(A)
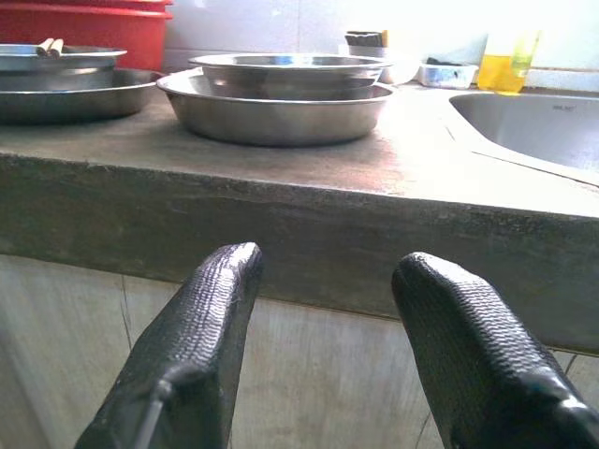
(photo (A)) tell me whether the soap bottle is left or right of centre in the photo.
right
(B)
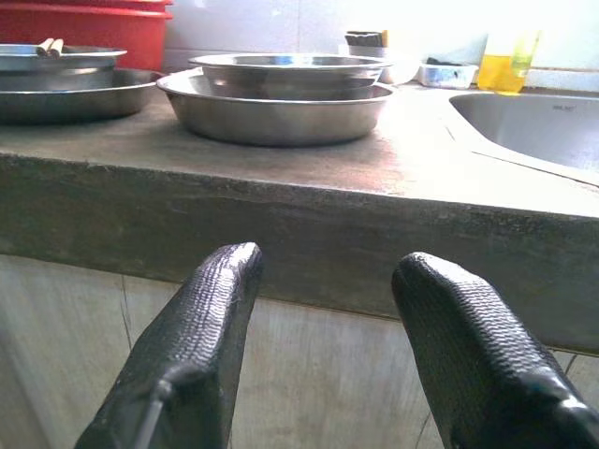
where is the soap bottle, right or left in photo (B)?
right
